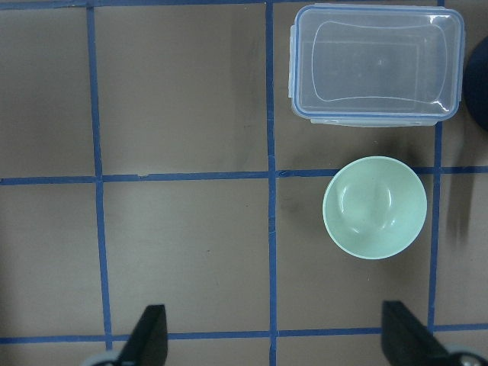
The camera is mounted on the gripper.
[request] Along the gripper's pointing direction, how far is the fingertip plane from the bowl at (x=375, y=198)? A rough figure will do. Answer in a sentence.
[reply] That'd be 0.35 m.
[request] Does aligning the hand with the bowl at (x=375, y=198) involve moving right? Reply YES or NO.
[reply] YES
